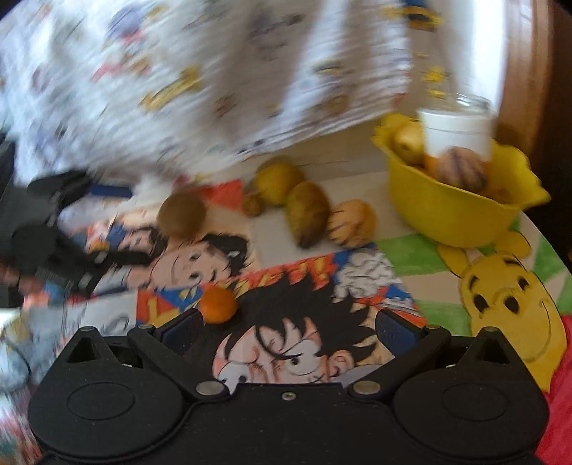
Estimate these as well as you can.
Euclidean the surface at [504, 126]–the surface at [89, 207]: 0.596 m
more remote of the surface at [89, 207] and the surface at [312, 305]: the surface at [89, 207]
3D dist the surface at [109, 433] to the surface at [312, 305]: 0.213 m
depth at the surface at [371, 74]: 0.261 m
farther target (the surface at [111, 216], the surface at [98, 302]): the surface at [111, 216]
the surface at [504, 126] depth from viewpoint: 0.266 m
